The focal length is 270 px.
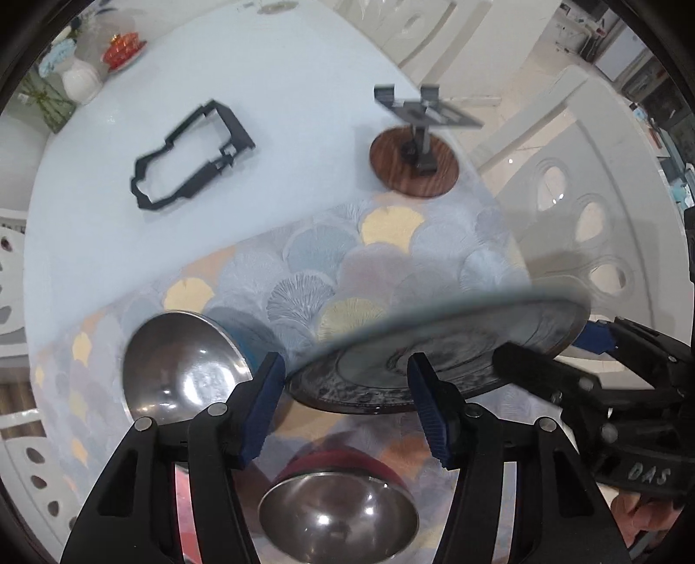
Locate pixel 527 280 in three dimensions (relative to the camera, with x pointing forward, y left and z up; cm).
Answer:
(23.3, -19.3, 0.9)

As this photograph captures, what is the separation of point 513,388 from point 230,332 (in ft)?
0.924

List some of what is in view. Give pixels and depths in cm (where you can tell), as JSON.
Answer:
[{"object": "wooden disc", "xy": [415, 165], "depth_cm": 24.1}, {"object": "patterned placemat", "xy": [348, 260], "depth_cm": 23.0}, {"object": "blue floral patterned plate", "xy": [439, 347]}, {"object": "blue steel-lined bowl", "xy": [183, 373]}, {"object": "round white table", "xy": [269, 109], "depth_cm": 26.1}, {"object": "red steel-lined bowl", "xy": [339, 503]}]

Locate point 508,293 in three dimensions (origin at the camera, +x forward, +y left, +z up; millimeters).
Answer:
(231, -163, -5)

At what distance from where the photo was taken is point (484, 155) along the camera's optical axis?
280 millimetres

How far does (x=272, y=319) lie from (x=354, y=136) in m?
0.209

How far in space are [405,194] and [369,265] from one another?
0.079 metres

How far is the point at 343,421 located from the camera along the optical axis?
21.4 centimetres

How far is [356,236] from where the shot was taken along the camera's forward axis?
233 mm

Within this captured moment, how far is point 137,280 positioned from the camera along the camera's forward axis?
230 millimetres

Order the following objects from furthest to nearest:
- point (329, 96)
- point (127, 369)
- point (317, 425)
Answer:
point (329, 96) > point (317, 425) > point (127, 369)

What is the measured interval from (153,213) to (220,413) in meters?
0.280

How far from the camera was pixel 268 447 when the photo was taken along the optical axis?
211 millimetres

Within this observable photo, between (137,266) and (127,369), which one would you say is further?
(137,266)

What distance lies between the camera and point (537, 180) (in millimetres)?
246

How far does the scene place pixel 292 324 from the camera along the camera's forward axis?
0.224 m

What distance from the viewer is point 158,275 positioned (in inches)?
8.98

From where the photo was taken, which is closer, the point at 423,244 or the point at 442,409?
the point at 442,409
